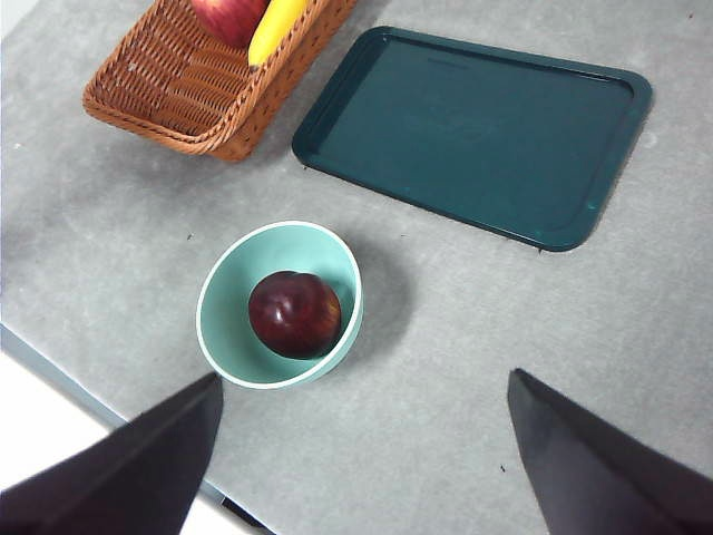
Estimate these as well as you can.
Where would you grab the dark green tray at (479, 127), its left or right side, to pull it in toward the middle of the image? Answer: left
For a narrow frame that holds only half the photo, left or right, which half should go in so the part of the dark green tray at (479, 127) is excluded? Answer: left
